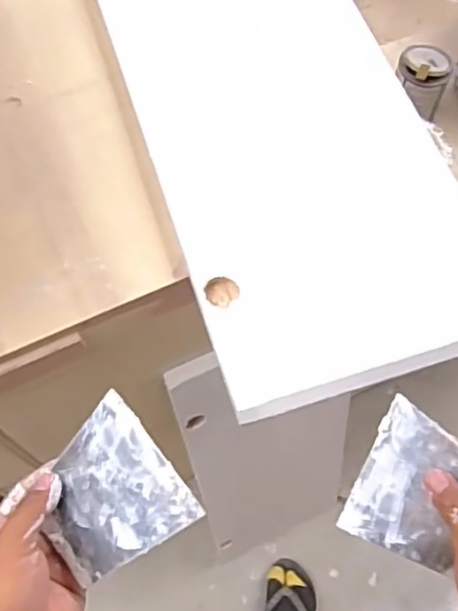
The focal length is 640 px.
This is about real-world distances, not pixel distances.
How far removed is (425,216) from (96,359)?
0.404 metres

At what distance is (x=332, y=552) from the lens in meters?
1.447

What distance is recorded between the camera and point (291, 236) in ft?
2.128

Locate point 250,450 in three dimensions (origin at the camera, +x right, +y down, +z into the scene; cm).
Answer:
(4.7, 32.0, 142.3)

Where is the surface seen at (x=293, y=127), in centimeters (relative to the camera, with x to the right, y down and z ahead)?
(7.1, -19.5, 70.2)

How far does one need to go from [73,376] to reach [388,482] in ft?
1.366

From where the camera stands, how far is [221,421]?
1.385 m

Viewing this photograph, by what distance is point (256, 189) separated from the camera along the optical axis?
67.1 cm

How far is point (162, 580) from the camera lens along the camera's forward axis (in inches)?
53.61

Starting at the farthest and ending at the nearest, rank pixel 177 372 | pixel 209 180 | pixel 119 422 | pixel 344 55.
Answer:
1. pixel 177 372
2. pixel 344 55
3. pixel 209 180
4. pixel 119 422

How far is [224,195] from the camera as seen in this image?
2.176ft

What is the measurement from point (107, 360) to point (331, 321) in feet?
0.972

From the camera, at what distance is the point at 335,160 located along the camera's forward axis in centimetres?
68.9

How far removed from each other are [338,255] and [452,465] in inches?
10.11

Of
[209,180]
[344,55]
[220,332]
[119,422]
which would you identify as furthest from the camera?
[344,55]

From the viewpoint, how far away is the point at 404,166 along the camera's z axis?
67.2 cm

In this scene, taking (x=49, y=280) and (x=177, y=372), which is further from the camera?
(x=177, y=372)

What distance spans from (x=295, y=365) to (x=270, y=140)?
0.261 meters

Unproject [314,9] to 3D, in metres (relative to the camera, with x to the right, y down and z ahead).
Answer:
(0.103, -0.356, 0.770)

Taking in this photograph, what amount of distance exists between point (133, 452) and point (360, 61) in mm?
519

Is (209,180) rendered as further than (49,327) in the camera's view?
Yes

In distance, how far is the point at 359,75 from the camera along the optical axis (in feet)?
2.367
